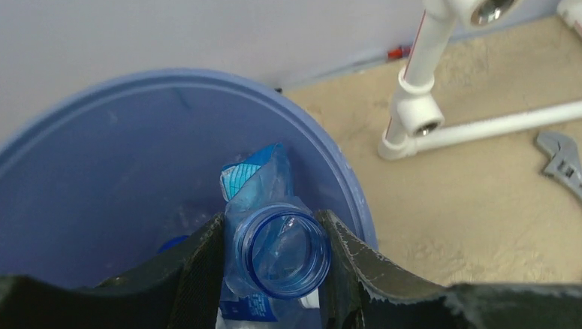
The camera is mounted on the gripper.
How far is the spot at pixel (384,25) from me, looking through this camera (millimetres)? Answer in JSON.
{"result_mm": 492}
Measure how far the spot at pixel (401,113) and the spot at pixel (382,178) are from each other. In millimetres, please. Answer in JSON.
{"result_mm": 148}
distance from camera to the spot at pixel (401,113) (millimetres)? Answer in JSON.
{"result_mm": 323}
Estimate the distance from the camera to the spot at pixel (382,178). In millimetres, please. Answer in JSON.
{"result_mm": 452}
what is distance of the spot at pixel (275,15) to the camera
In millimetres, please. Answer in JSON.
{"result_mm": 423}
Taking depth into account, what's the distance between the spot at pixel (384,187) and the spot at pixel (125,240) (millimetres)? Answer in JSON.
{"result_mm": 322}
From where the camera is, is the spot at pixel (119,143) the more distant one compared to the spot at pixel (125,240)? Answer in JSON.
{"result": false}
